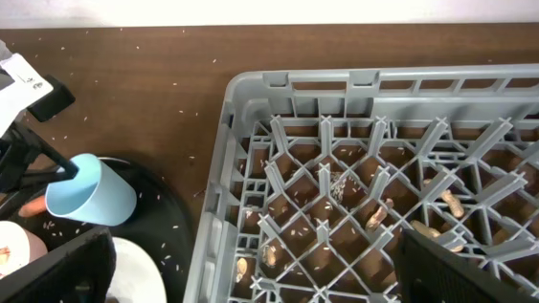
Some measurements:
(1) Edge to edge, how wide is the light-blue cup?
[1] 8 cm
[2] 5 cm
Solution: 1
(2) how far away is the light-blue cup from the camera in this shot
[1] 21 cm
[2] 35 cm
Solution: 2
